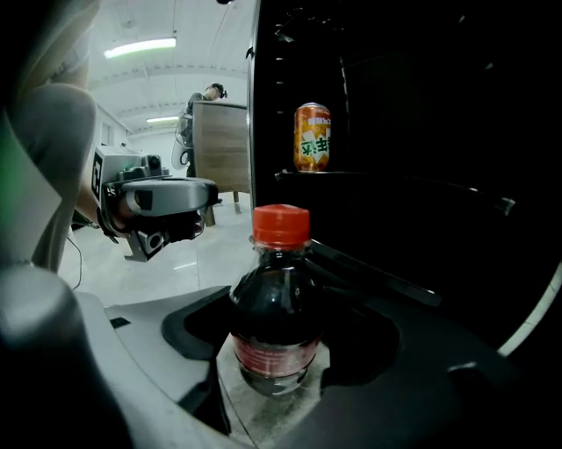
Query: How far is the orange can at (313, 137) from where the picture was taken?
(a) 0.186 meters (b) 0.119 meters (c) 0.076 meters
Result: (a)
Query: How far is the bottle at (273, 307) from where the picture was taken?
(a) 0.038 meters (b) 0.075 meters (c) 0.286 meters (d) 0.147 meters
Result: (b)
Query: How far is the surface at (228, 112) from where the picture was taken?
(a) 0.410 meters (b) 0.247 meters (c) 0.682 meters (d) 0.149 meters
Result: (c)
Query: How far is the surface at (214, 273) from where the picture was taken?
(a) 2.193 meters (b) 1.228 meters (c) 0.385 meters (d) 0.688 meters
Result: (c)
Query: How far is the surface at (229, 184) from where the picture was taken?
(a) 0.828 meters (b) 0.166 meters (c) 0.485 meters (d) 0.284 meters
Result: (a)
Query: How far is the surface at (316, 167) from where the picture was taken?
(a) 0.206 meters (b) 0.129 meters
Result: (a)
